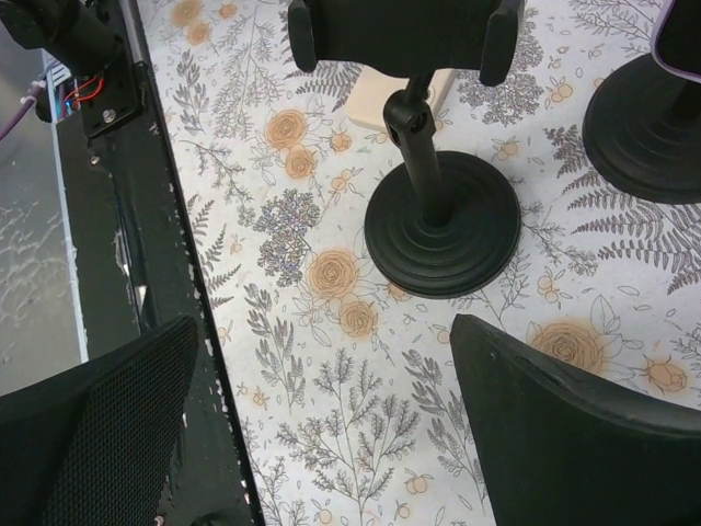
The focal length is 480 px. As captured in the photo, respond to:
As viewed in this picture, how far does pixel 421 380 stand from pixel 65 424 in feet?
0.918

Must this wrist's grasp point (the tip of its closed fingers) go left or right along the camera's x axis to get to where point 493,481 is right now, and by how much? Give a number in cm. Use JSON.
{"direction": "right", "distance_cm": 4.3}

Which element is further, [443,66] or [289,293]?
[289,293]

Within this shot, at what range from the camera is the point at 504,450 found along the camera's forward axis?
109 millimetres

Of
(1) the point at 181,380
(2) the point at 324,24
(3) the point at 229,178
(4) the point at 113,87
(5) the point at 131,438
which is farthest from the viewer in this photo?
(4) the point at 113,87

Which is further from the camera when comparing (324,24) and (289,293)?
(289,293)

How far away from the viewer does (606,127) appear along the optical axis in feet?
1.092

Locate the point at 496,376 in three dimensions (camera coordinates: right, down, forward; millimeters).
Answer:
(35, 27, 114)

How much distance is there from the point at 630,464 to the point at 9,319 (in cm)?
54.3

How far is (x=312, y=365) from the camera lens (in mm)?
355

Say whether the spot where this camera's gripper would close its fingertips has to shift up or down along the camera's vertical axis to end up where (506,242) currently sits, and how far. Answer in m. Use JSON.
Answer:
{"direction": "up", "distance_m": 0.034}

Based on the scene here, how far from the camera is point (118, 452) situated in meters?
0.093

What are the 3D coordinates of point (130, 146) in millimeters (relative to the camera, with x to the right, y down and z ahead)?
(-225, -120, 474)

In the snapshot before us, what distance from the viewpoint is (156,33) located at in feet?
1.698

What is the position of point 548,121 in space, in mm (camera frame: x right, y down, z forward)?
(147, -106, 360)

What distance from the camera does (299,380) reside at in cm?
35.5

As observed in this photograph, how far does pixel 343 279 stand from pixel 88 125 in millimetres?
341

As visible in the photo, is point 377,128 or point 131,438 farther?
point 377,128

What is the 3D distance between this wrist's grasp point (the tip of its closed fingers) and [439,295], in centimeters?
20.0

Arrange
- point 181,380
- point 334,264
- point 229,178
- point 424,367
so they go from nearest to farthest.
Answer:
point 181,380 < point 424,367 < point 334,264 < point 229,178

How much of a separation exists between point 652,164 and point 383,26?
23.5cm

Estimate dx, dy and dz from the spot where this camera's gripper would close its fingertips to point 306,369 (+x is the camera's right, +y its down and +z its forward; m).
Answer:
(-0.026, 0.061, 0.207)

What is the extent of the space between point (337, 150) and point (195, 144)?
149 mm

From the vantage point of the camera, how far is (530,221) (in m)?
0.342

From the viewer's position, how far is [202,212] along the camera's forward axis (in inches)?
16.80

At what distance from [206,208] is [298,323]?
14.4cm

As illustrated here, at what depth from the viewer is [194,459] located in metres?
0.358
